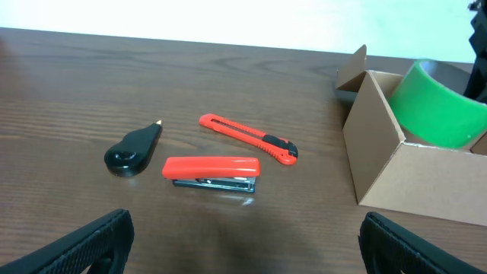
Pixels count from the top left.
Which way must you shift to be aligned with the red box cutter located at (x=278, y=147): left or right?

Right

distance gripper fingertips→the red stapler located at (x=214, y=172), in mm? No need to be exact.

164mm

Tell me whether the jaws would still fall short of the green tape roll once pushed 300mm along their axis. Yes or no?

No

What is the depth value of the red box cutter located at (x=278, y=147), in mm? No need to be exact.

319mm

I'm aiming for the green tape roll: left or right from here?

Right

